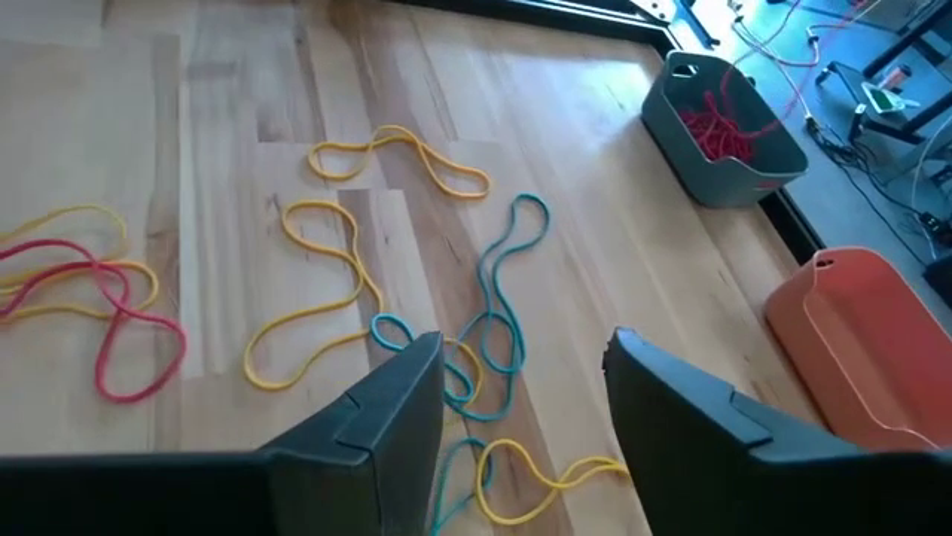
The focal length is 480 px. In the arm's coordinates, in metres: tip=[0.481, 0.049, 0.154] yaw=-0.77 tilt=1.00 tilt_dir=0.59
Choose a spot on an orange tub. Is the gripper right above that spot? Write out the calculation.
Orange tub: pixel (864, 340)
Spot straight below the gripper: (405, 481)
Gap right in the picture ≈ 0.373 m
Gap up in the picture ≈ 0.134 m
Picture right, in the arm's axes = (cos(yaw), sin(yaw)) = (cos(-0.77), sin(-0.77)) = (0.718, -0.696)
Picture up, in the arm's axes = (-sin(yaw), cos(yaw)) = (0.696, 0.718)
Move = gap right × picture right + gap up × picture up = 0.373 × (0.718, -0.696) + 0.134 × (0.696, 0.718) = (0.361, -0.163) m
Target = tip + move = (0.481, 0.049) + (0.361, -0.163) = (0.842, -0.114) m
Length of the move = √(0.361² + (-0.163)²) = 0.396 m
Lined up (within 0.02 m)? 0.396 ≥ 0.02, so no
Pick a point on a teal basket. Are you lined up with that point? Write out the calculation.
Teal basket: pixel (725, 183)
Spot straight below the gripper: (405, 481)
Gap right in the picture ≈ 0.246 m
Gap up in the picture ≈ 0.248 m
Picture right, in the arm's axes = (cos(yaw), sin(yaw)) = (cos(-0.77), sin(-0.77)) = (0.718, -0.696)
Picture up, in the arm's axes = (-sin(yaw), cos(yaw)) = (0.696, 0.718)
Move = gap right × picture right + gap up × picture up = 0.246 × (0.718, -0.696) + 0.248 × (0.696, 0.718) = (0.349, 0.007) m
Target = tip + move = (0.481, 0.049) + (0.349, 0.007) = (0.830, 0.056) m
Length of the move = √(0.349² + 0.007²) = 0.349 m
Lined up (within 0.02 m)? 0.349 ≥ 0.02, so no
